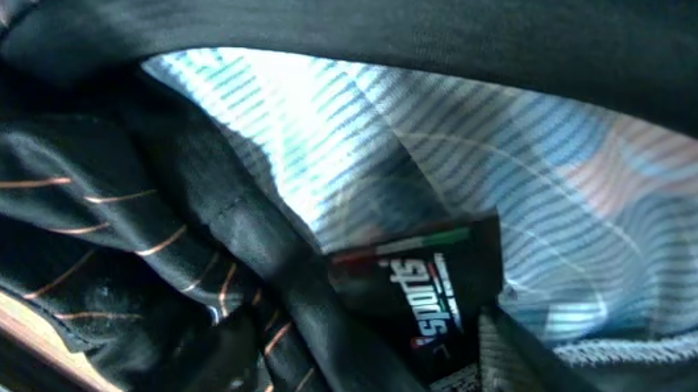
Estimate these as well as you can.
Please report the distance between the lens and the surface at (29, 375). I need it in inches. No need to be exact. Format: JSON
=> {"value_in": 10}
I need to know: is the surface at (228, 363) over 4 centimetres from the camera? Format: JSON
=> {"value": true}
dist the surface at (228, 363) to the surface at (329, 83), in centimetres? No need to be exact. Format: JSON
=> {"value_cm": 6}
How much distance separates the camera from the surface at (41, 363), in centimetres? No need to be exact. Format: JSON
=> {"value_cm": 25}
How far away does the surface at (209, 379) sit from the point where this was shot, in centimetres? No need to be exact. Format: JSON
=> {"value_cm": 7}
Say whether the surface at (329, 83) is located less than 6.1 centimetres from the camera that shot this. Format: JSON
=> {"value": false}
